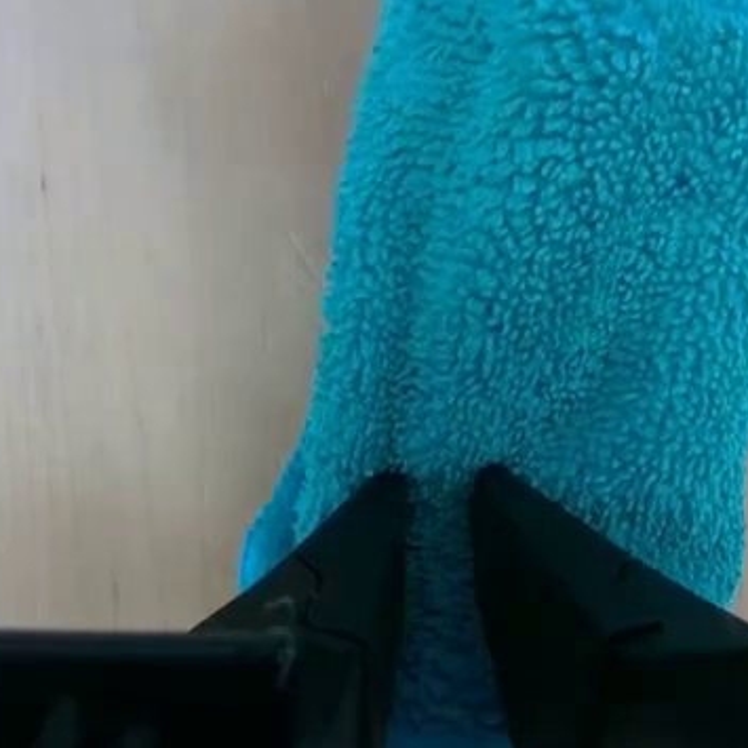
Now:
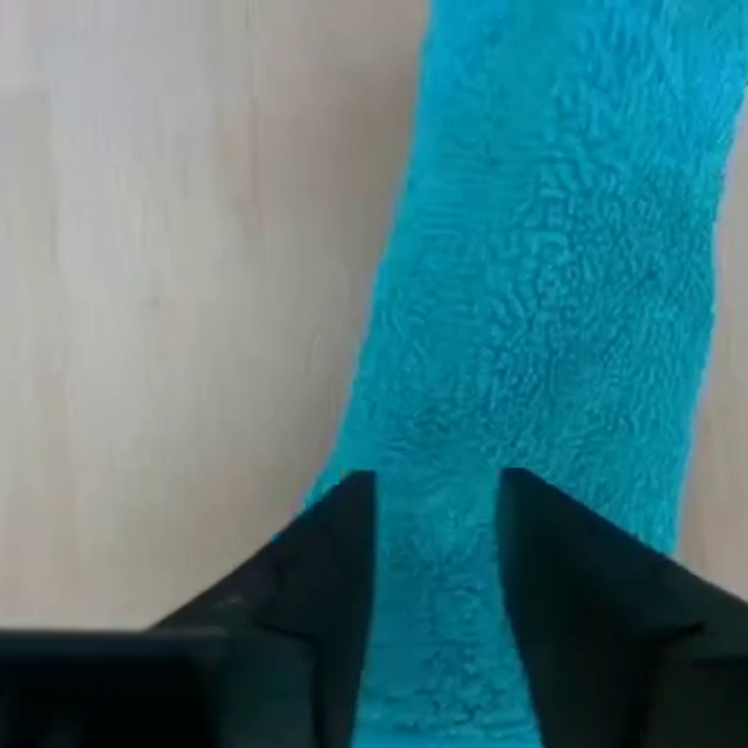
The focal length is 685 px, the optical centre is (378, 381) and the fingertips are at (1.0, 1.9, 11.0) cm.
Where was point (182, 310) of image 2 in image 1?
[79, 207]
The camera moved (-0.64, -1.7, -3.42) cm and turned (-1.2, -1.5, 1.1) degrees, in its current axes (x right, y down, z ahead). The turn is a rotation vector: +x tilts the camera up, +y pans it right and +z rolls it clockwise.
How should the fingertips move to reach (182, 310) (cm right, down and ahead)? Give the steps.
Match in image 1: (79, 207)
Lens distortion: small
Without the rotation = (79, 207) rotated by (1.2, 1.5, -1.1) degrees = (95, 199)
Disparity in y = 199 - 310 = -111 px
Pixels from centre = 199 - 381 = -182 px
Depth = (focal length × move down - pixels from centre × move ahead) / disparity = (685 × (-1.7) - (-182) × (-3.42)) / (-111) = (-1164.5 - 622.44) / (-111) = -1786.94 / (-111) = 16.1 cm
Right of the camera = (x - centre x) × depth / focal length = (182 - 378) × 16.1 / 685 = -4.6 cm
Down from the camera = (y - centre y) × depth / focal length = (310 - 381) × 16.1 / 685 = -1.7 cm
Offset = (right, down, depth) - fingertips = (-4.6, -1.7, 16.1) - (1.0, 1.9, 11.0) = (-5.6, -3.6, 5.1) cm
Is that point where the fingertips would close? no
